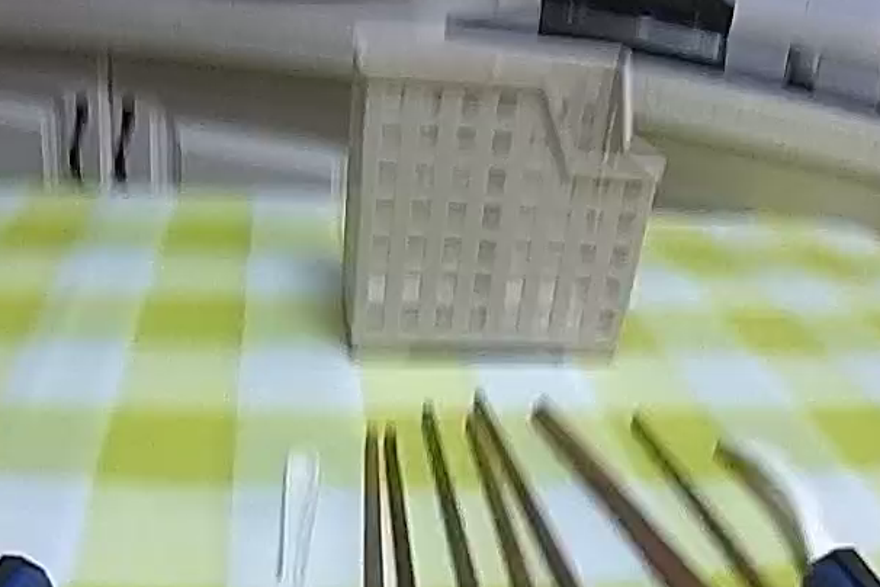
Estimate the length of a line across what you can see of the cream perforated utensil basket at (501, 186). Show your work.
Actual size ≈ 14.6 cm
Opposite edges: (347, 192), (650, 204)
Size in the image = sqrt((650 - 347)^2 + (204 - 192)^2) = 303 px
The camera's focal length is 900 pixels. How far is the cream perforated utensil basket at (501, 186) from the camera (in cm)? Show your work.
Depth = focal length * actual size / size in the image = 900 * 14.6 / 303 = 43.4 cm
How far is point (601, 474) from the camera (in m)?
0.37
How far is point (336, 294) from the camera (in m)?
0.51
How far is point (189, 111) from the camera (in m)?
0.91
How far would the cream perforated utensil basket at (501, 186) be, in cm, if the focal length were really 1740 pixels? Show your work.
Depth = focal length * actual size / size in the image = 1740 * 14.6 / 303 = 83.8 cm
